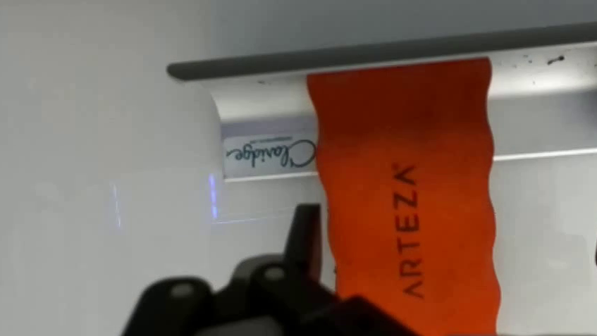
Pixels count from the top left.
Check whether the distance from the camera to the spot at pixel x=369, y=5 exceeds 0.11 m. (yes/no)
yes
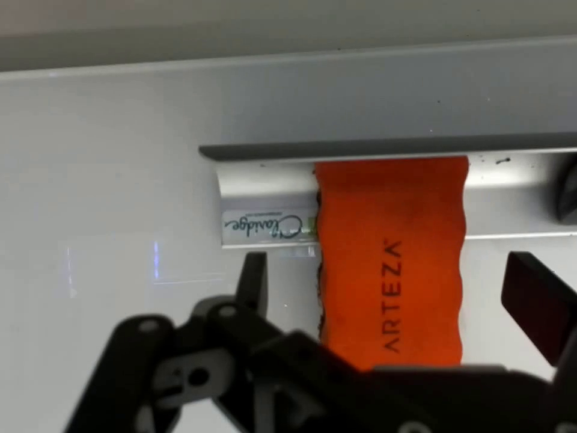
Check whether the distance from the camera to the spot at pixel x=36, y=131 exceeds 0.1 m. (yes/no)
yes
